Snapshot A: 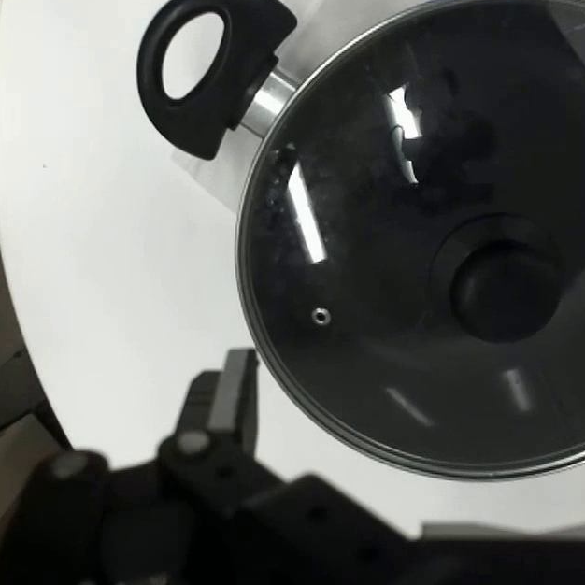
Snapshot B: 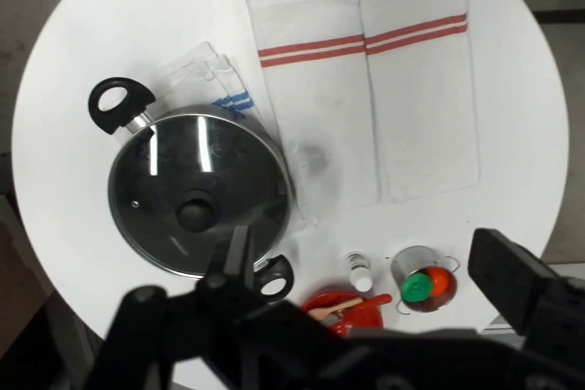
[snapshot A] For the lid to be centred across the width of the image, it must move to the left.
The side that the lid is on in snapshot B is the left.
